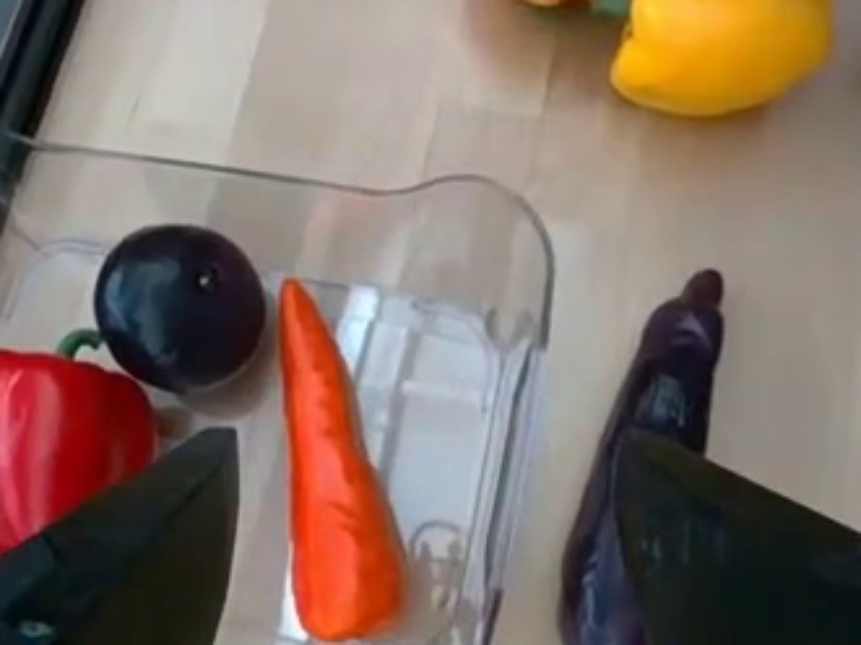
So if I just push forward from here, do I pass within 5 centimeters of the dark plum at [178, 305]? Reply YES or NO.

NO

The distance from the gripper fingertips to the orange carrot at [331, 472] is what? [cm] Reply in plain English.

From the end effector fingertips to the orange carrot at [331, 472] it is 21.1 centimeters.

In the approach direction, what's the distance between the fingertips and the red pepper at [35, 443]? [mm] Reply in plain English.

The forward offset of the red pepper at [35, 443] from the gripper's fingertips along the gripper's axis is 165 millimeters.

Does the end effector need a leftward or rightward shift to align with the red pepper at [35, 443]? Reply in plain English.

With respect to the fingers, the red pepper at [35, 443] is located on the left.

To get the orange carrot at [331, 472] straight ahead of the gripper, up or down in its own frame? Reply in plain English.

To aim directly at the orange carrot at [331, 472], the end effector must shift, in its own frame, down.

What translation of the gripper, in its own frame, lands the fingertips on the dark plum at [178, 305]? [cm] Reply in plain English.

Using the gripper's own axes, the move from the fingertips to the dark plum at [178, 305] is 7.8 centimeters to the left, 4.9 centimeters down and 20.1 centimeters forward.

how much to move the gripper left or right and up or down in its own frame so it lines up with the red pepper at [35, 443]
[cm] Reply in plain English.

To line the gripper up with the red pepper at [35, 443] in its own frame, it should move 12.4 centimeters to the left and 8.7 centimeters down.

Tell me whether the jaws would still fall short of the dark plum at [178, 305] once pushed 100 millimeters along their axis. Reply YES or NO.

YES

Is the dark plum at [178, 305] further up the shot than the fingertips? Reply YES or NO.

YES.

